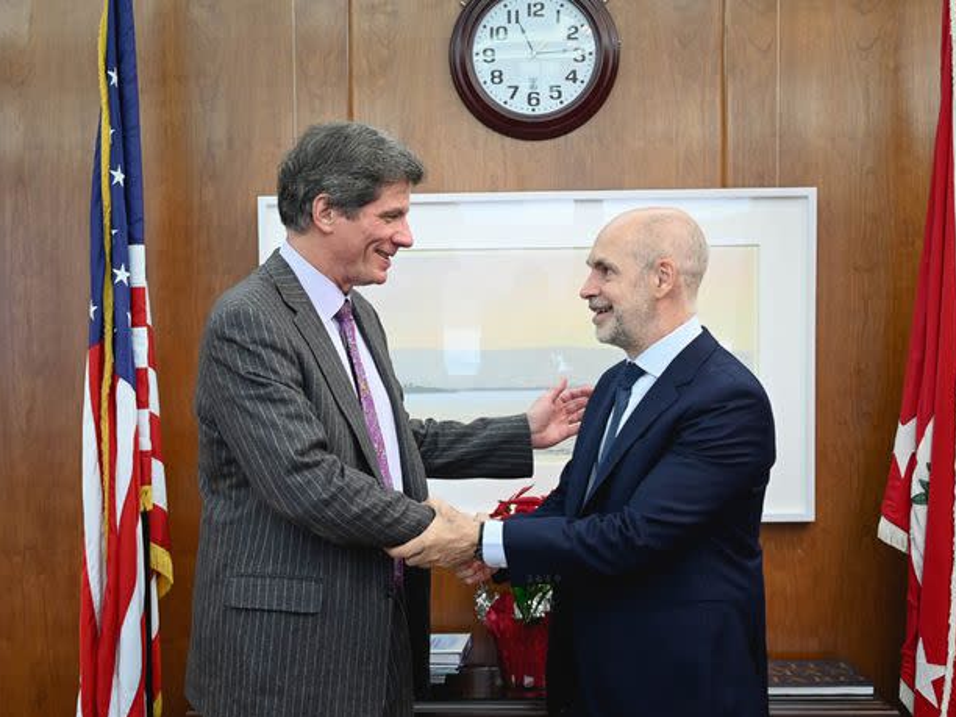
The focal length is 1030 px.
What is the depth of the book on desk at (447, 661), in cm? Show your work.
Edges: (442, 632), (442, 683)
Physical span ≈ 13.5 cm
Span in pixels = 683 - 632 = 51 px
Distance from the camera = focal length · physical span / span in pixels = 1030 · 13.5 / 51 = 272.6 cm
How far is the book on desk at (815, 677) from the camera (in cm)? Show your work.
Edges: (768, 680), (871, 681)
Physical span ≈ 26.5 cm
Span in pixels = √((871 - 768)² + (681 - 680)²) = 103 px
Distance from the camera = focal length · physical span / span in pixels = 1030 · 26.5 / 103 = 265.0 cm
